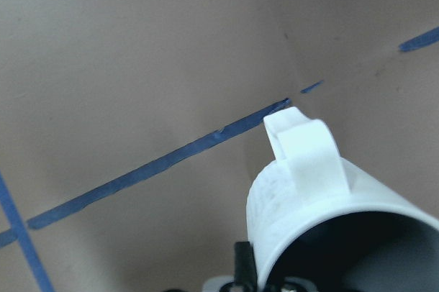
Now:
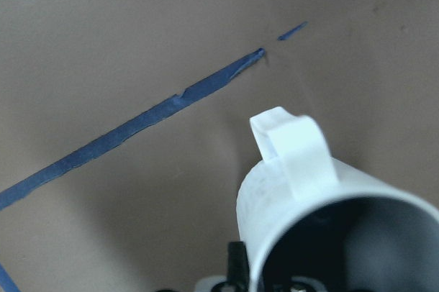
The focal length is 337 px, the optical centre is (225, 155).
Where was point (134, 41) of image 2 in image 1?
[188, 87]
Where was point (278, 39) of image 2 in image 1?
[301, 92]
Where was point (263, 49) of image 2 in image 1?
[288, 99]
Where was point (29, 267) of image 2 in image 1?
[71, 276]
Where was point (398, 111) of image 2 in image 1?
[396, 154]
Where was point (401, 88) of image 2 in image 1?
[398, 136]
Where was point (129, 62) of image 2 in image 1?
[181, 103]
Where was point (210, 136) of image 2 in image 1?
[242, 166]
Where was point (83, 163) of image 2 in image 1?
[133, 183]
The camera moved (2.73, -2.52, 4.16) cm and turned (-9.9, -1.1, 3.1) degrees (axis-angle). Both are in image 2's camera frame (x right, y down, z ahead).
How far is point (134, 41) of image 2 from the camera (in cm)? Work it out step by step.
In image 1: (188, 87)
Lens distortion: small
Without the rotation = (188, 87) rotated by (9.9, 1.1, -3.1) degrees = (187, 26)
Shift in x = 187 - 134 = 53 px
Pixels from centre = 187 - 225 = -38 px
Depth = (focal length * move right - pixels from centre * move ahead) / shift = (337 * 2.73 - (-38) * 4.16) / 53 = (920.01 - (-158.08)) / 53 = 1078.09 / 53 = 20.3 cm
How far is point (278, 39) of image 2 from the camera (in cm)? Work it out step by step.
In image 1: (301, 92)
Lens distortion: small
Without the rotation = (301, 92) rotated by (9.9, 1.1, -3.1) degrees = (307, 24)
Shift in x = 307 - 278 = 29 px
Pixels from centre = 307 - 225 = 82 px
Depth = (focal length * move right - pixels from centre * move ahead) / shift = (337 * 2.73 - 82 * 4.16) / 29 = (920.01 - 341.12) / 29 = 578.89 / 29 = 20.0 cm
